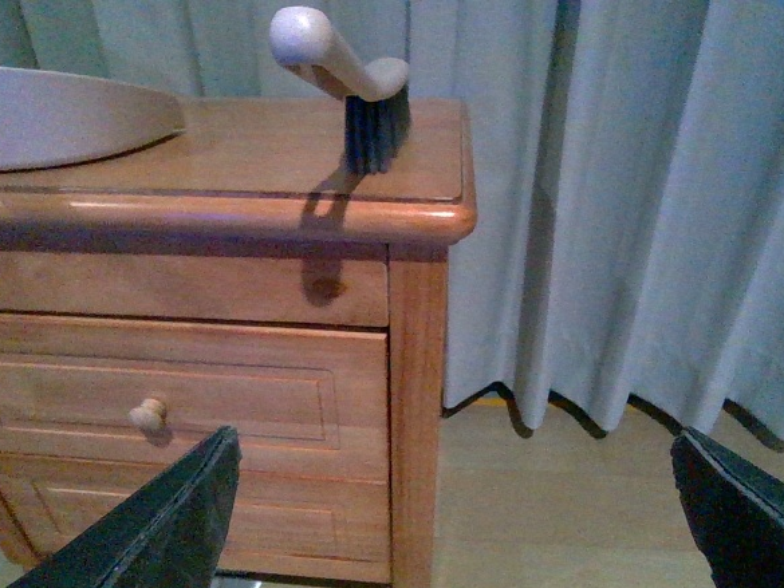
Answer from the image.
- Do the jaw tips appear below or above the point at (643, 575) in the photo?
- Above.
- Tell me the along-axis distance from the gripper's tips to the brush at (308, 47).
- 0.168 m.
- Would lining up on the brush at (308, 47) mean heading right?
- No.
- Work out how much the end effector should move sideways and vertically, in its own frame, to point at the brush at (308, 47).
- 0.049 m left, 0.060 m up.
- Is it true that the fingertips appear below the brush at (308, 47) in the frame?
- Yes.
